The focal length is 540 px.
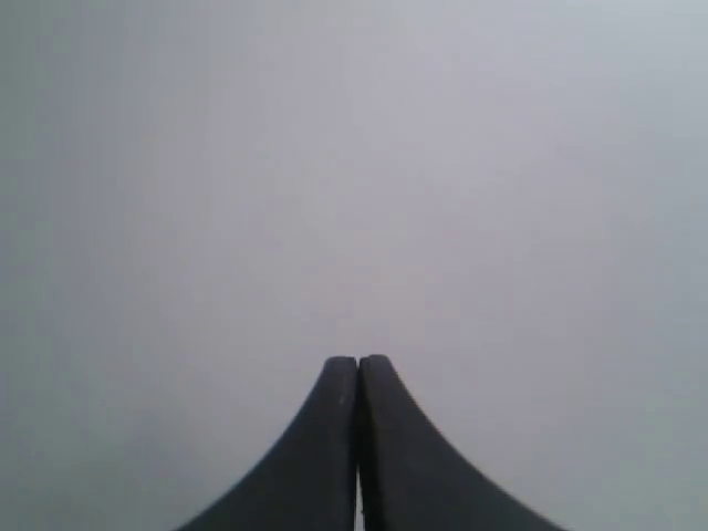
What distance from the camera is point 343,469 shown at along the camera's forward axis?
0.075m

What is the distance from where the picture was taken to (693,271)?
358 millimetres

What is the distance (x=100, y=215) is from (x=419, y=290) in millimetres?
212

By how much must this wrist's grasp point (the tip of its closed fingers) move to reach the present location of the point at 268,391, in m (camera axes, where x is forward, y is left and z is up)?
(0.221, 0.053, -0.058)

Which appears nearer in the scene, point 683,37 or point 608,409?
point 608,409

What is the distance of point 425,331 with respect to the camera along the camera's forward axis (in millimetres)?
348

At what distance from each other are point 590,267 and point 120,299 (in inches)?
11.90

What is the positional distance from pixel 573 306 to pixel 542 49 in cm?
17.7

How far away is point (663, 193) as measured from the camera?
36.5 centimetres

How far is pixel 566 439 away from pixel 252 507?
0.326 meters

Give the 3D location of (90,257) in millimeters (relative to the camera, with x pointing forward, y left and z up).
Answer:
(350, 166, -8)

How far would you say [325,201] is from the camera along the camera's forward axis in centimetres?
35.9

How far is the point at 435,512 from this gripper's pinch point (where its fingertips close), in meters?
0.057

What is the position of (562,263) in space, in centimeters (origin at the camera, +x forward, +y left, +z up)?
(35.7, -13.8, -1.3)

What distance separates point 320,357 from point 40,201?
0.206 meters

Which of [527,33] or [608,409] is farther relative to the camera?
[527,33]

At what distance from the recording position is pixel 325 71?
37.2 cm

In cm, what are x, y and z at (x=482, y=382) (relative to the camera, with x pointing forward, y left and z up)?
(34.5, -8.3, -8.7)

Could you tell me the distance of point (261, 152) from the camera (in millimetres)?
363

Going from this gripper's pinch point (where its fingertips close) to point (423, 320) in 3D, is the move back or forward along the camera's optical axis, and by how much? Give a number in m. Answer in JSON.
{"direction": "forward", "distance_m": 0.229}

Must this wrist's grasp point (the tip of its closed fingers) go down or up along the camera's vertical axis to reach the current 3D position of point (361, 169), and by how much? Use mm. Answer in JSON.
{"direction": "up", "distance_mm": 84}

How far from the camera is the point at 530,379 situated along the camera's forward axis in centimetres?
34.7

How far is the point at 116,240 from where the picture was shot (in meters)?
0.352

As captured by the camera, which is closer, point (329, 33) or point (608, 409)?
point (608, 409)

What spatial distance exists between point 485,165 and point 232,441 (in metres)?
0.240
